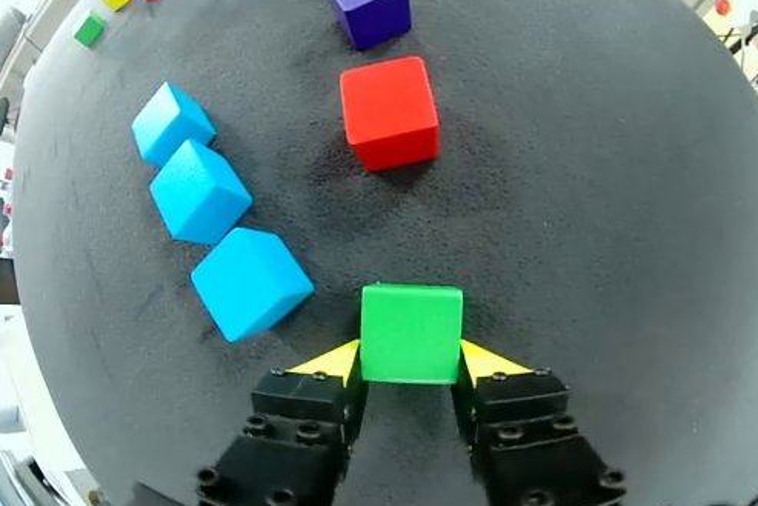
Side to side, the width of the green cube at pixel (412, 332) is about 3 cm.
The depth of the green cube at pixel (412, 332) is 9 cm.
